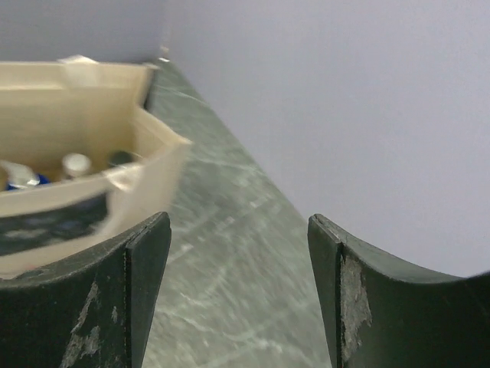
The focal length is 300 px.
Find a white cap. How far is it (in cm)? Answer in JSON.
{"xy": [77, 165], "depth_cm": 43.9}
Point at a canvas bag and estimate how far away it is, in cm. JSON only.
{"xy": [77, 103], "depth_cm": 40.0}
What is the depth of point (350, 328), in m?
0.088
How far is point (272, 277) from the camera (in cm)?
63.9
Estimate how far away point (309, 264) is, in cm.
68.8
